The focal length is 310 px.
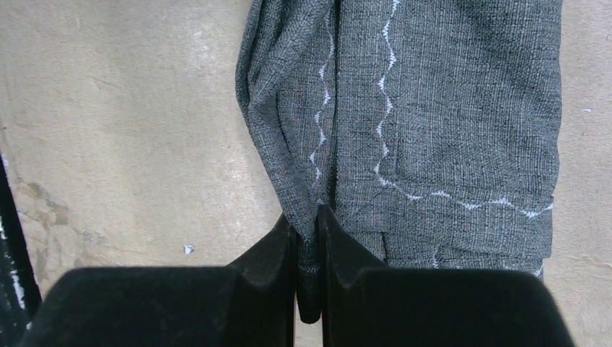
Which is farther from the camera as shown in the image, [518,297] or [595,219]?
[595,219]

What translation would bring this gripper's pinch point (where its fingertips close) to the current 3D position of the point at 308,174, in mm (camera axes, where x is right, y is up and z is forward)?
(0, 17, -7)

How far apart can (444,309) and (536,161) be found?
12.3 cm

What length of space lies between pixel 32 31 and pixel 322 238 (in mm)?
180

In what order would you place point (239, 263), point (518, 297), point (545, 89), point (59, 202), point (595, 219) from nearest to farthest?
point (518, 297) < point (239, 263) < point (545, 89) < point (595, 219) < point (59, 202)

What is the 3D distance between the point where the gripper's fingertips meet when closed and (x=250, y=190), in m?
0.032

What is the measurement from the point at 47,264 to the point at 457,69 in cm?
23.9

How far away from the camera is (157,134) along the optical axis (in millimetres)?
159

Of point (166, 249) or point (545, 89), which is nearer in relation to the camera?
point (545, 89)

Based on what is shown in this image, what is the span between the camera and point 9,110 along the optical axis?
0.540 ft

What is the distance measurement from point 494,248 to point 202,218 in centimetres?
14.0

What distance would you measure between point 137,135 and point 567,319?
0.777 feet

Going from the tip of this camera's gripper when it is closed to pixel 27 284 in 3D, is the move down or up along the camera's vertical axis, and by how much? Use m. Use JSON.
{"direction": "down", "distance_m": 0.046}

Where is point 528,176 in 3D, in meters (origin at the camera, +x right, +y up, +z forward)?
(0.089, 0.001, 0.127)

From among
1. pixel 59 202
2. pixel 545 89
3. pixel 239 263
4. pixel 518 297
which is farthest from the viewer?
pixel 59 202

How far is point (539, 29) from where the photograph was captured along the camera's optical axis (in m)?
0.116

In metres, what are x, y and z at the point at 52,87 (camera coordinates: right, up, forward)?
(-0.135, 0.047, 0.160)

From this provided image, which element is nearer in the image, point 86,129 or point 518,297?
point 518,297

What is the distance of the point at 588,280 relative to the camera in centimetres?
15.1

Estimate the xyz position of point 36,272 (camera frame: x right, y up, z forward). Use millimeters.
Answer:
(-161, -55, 180)

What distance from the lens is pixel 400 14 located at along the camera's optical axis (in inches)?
5.09

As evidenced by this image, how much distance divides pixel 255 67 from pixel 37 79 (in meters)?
0.121

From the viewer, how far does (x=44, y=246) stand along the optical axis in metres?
0.177

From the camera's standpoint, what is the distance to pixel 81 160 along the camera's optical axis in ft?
0.543

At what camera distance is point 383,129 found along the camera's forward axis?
13.7 centimetres

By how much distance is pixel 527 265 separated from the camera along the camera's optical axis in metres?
0.135

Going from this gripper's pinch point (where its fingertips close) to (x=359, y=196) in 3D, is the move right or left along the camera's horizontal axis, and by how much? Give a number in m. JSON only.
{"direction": "right", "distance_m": 0.023}
